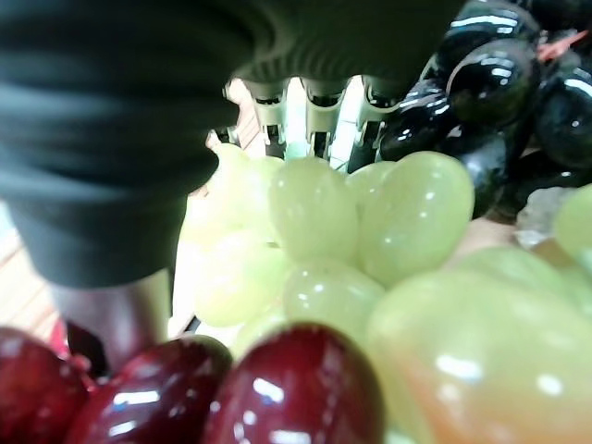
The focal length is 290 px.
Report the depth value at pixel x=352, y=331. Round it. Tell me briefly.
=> Looks like 3 inches.
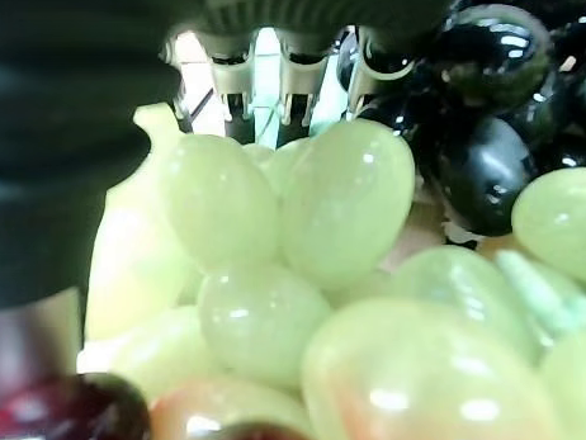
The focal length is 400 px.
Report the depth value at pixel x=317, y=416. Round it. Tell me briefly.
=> Looks like 3 inches.
